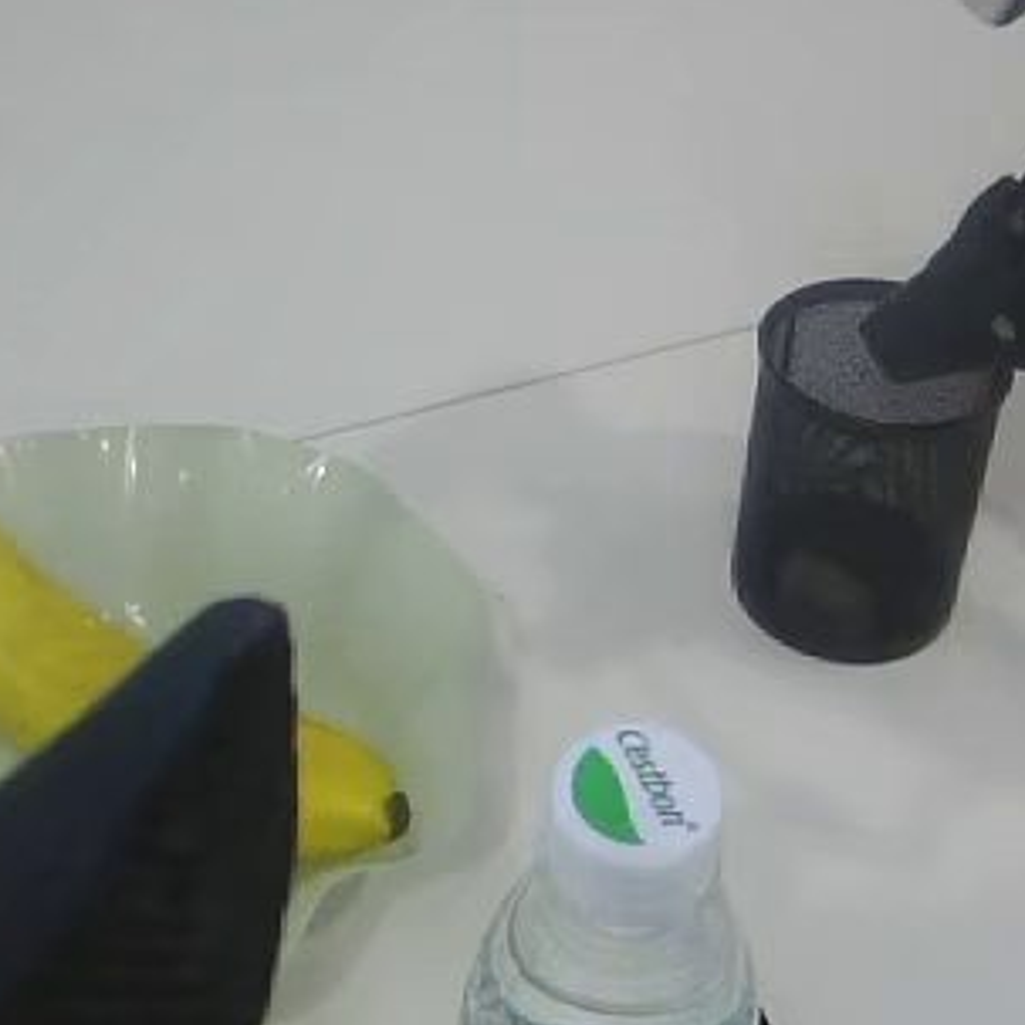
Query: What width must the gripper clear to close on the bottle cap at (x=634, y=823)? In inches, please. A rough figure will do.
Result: 1 inch
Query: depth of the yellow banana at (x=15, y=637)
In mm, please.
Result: 490 millimetres
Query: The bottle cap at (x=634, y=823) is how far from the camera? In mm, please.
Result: 287 millimetres
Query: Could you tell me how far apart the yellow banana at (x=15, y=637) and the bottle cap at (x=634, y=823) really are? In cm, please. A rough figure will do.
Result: 28 centimetres
